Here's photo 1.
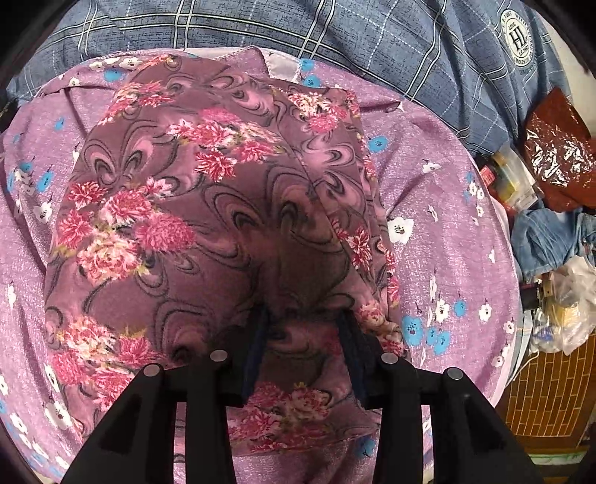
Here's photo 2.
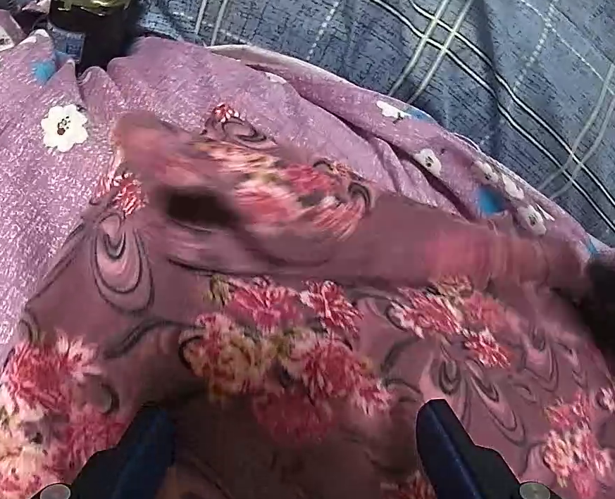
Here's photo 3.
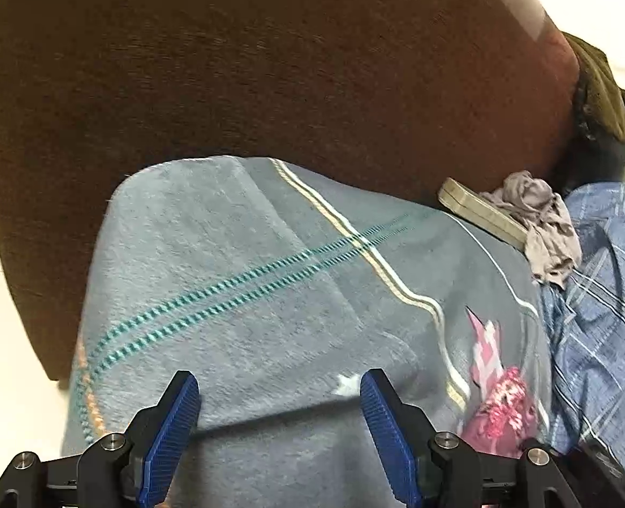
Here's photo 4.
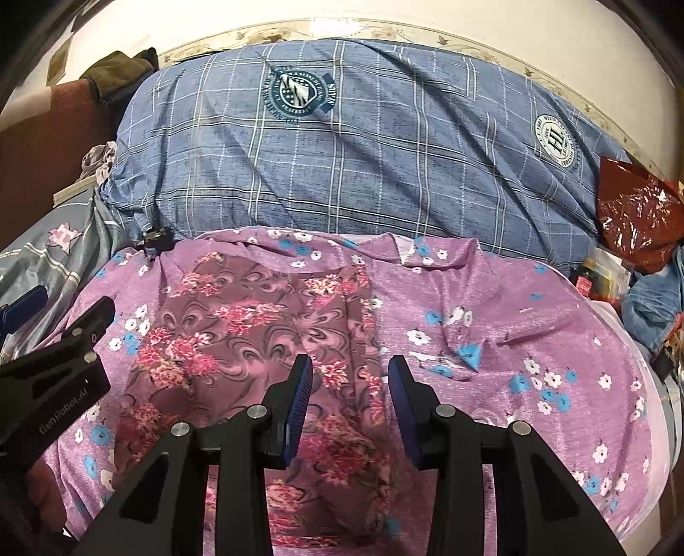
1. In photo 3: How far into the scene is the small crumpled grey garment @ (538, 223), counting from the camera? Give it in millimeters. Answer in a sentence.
I'd estimate 390 mm.
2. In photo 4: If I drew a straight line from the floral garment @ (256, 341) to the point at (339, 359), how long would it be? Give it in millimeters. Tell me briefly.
About 71 mm apart.
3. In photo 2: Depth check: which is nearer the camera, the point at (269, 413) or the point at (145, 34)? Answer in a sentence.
The point at (269, 413) is closest.
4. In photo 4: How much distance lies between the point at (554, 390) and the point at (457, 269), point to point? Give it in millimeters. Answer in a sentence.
I get 239 mm.
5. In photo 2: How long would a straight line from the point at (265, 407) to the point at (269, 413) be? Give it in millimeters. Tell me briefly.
2 mm
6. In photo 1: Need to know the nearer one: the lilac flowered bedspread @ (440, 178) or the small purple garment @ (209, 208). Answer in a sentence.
Pretty sure it's the small purple garment.
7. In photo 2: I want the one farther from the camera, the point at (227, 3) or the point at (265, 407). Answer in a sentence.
The point at (227, 3) is the farther one.
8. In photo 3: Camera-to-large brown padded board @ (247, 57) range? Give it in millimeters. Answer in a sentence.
Its depth is about 225 mm.
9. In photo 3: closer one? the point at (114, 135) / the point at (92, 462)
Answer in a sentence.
The point at (92, 462) is in front.
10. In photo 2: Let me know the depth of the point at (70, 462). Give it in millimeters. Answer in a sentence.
It's 94 mm away.
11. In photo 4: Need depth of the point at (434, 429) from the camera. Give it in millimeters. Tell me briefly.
Maybe 71 mm.
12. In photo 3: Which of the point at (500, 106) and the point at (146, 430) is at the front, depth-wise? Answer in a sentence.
The point at (146, 430) is closer.
